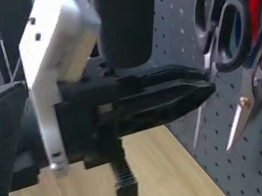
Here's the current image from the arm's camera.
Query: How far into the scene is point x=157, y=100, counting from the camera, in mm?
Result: Around 253 millimeters.
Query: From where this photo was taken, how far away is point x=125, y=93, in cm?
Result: Approximately 23.7 centimeters.
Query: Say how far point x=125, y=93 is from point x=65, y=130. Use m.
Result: Estimated: 0.044 meters.
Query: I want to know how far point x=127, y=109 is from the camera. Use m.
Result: Looks like 0.239 meters.
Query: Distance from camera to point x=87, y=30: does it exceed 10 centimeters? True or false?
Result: True
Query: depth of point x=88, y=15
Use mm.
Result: Estimated at 202 millimeters.
